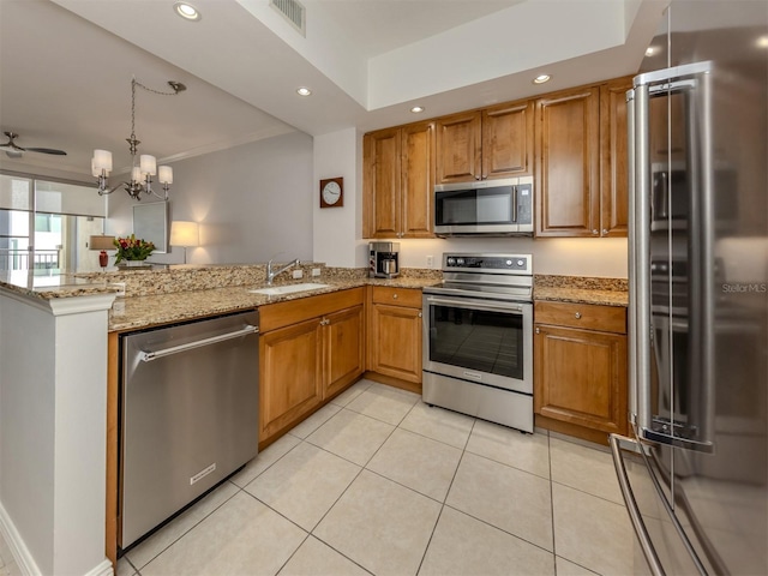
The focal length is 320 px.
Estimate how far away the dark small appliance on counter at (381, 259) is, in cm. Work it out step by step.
Edges: (384, 241), (384, 278)
True size ~ 35.1 cm
Apparent size = 278 - 241 = 37 px
Distance = focal length * true size / apparent size = 320 * 35.1 / 37 = 303.6 cm
